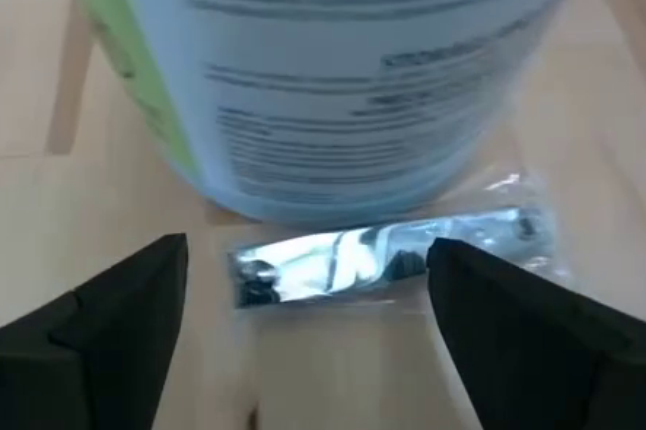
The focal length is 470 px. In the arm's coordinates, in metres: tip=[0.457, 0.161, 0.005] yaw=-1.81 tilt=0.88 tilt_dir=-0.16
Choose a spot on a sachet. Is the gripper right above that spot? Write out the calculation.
Sachet: at (388, 254)
Where the gripper would land: (308, 269)
Error right in the image ≈ 0.020 m
Error up in the image ≈ 0.003 m
Image right, in the arm's axes = (cos(yaw), sin(yaw)) = (cos(-1.81), sin(-1.81)) = (-0.237, -0.972)
Image up, in the arm's axes = (-sin(yaw), cos(yaw)) = (0.972, -0.237)
Move = error right · image right + error up · image up = 0.020 · (-0.237, -0.972) + 0.003 · (0.972, -0.237) = (-0.002, -0.020) m
Target = tip + move = (0.457, 0.161) + (-0.002, -0.020) = (0.455, 0.141) m
Length of the move = √((-0.002)² + (-0.020)²) = 0.02010 m
Lined up (within 0.02 m)? 0.02010 ≥ 0.02, so no
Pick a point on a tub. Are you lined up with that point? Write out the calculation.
Tub: at (350, 38)
Where the gripper would land: (308, 269)
Error right in the image ≈ 0.008 m
Error up in the image ≈ 0.011 m
Image right, in the arm's axes = (cos(yaw), sin(yaw)) = (cos(-1.81), sin(-1.81)) = (-0.237, -0.972)
Image up, in the arm's axes = (-sin(yaw), cos(yaw)) = (0.972, -0.237)
Move = error right · image right + error up · image up = 0.008 · (-0.237, -0.972) + 0.011 · (0.972, -0.237) = (0.009, -0.010) m
Target = tip + move = (0.457, 0.161) + (0.009, -0.010) = (0.466, 0.151) m
Length of the move = √(0.009² + (-0.010)²) = 0.013 m
Lined up (within 0.02 m)? 0.013 < 0.02, so yes
